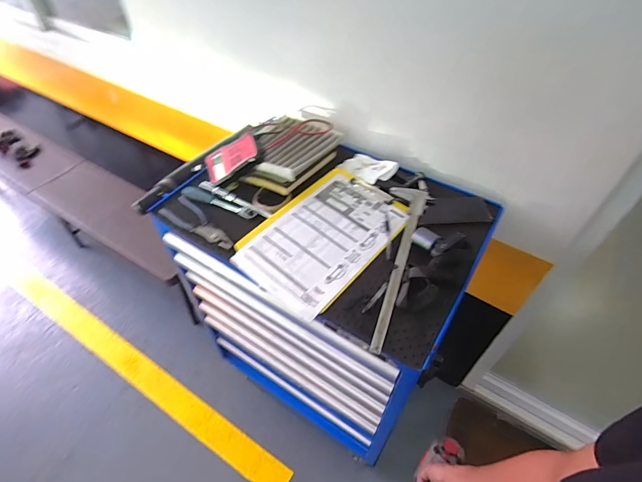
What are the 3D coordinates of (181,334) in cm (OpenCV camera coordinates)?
(-62.9, 42.0, 167.6)

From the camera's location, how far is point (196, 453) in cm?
136.6

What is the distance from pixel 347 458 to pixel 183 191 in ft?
3.574

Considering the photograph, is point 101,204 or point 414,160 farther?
point 101,204

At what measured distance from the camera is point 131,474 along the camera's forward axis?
136.3 cm

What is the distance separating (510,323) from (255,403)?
0.955m

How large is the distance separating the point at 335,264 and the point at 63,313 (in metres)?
1.554

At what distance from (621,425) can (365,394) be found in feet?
1.840

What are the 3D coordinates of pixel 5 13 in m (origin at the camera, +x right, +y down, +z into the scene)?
(-1.301, -0.938, 1.532)

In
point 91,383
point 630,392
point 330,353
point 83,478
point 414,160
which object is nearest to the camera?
point 330,353

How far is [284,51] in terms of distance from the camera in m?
0.848

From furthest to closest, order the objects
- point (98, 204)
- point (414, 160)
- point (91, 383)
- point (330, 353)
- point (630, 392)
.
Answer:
point (98, 204), point (91, 383), point (630, 392), point (414, 160), point (330, 353)

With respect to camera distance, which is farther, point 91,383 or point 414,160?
point 91,383

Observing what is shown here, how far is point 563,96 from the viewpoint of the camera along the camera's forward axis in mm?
627

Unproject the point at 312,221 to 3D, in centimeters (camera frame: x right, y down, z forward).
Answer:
(-1.9, -4.1, 80.2)

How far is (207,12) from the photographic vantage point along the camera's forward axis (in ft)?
3.049

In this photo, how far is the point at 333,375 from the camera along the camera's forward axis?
0.891m

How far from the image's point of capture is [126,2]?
3.680 ft

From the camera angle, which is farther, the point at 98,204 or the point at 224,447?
the point at 98,204

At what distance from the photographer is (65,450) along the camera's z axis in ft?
4.600

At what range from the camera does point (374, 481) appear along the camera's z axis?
129.5 cm

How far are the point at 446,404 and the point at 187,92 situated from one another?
1464 millimetres

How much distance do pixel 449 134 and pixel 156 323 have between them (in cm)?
154.0
